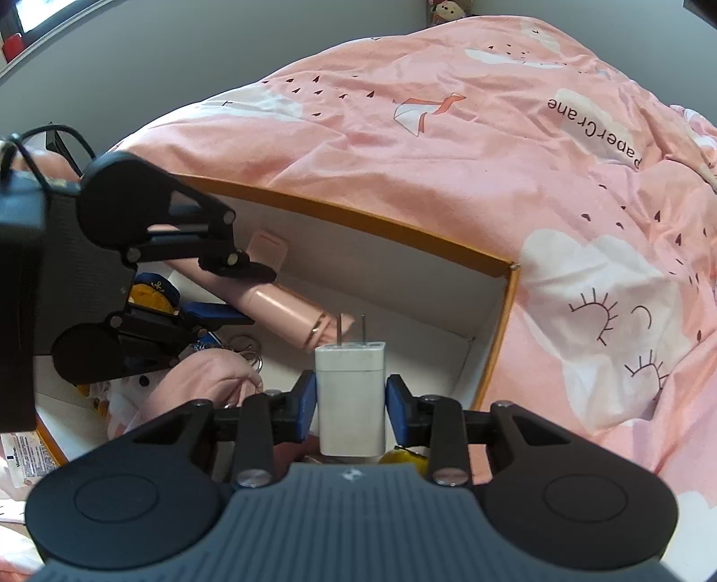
How far is the box at x=498, y=331 from the white wall charger at x=351, y=394 in centimetres? Format: JSON
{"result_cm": 7.0}
Which of the two, the spot at pixel x=226, y=169 or the pink gadget at x=287, y=316, is further from the camera? Format: JSON
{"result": "spot at pixel x=226, y=169"}
please estimate depth for the white wall charger at x=351, y=394
Report lengths in centimetres. Format: JSON
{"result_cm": 12.4}
What's the camera depth reading for the spot at pixel x=474, y=122 in centimetres? Format: JSON
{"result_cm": 38.1}
How far is the pink bedspread at x=448, y=157 from where the picture was taken in centimetres? Format: JSON
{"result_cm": 32.8}
Which is farther out, the spot at pixel x=469, y=196 or the box at x=498, y=331? Format: JSON
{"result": "spot at pixel x=469, y=196"}
Need depth of the spot at pixel x=359, y=418 from the camera. Report lengths in centimetres. Format: JSON
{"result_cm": 12.2}
